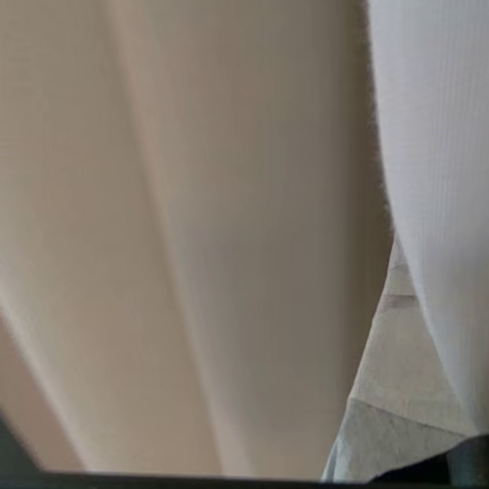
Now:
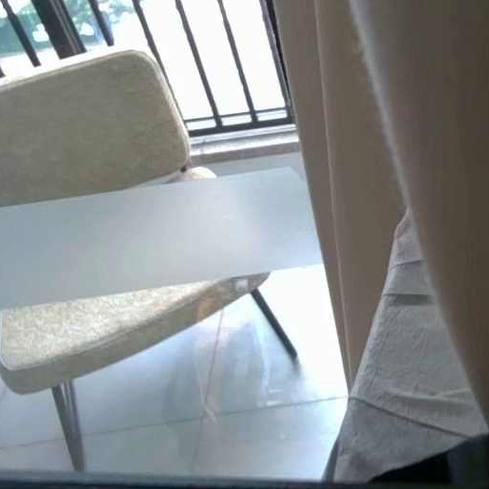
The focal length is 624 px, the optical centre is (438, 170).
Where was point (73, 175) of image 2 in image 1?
out of view
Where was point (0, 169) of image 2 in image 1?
out of view
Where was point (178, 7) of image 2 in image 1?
out of view
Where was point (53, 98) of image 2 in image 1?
out of view
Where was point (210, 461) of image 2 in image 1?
out of view
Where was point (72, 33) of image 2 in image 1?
out of view
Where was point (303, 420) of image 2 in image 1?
out of view
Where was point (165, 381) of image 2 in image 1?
out of view
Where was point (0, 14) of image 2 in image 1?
out of view
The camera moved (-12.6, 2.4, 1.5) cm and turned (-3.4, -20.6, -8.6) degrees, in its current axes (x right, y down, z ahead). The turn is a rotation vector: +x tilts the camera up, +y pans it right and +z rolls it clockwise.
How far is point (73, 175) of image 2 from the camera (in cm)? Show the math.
In image 1: out of view, so can't triangulate
Depth ≈ 152.8 cm
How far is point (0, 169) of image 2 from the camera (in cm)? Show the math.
In image 1: out of view, so can't triangulate
Depth ≈ 144.3 cm
